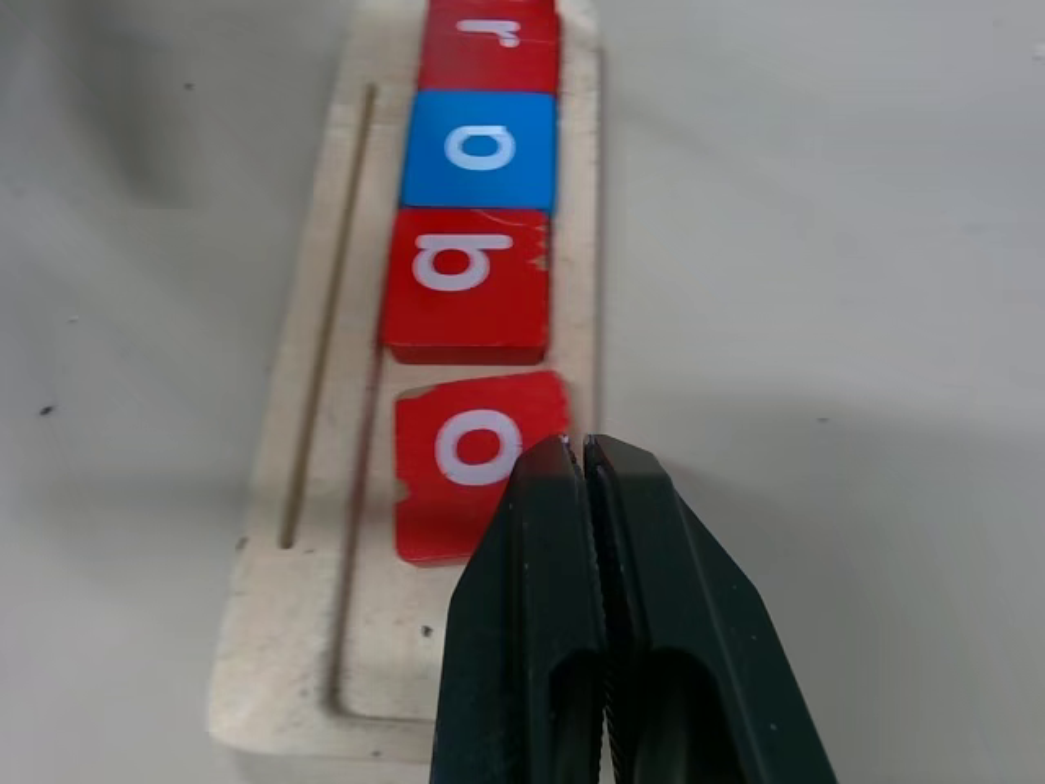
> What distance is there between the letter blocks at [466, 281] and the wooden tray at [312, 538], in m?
0.054 meters
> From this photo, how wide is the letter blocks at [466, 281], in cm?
3.0 centimeters
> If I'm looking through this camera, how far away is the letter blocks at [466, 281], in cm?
12.3 centimeters
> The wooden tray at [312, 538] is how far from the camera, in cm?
11.2 centimeters
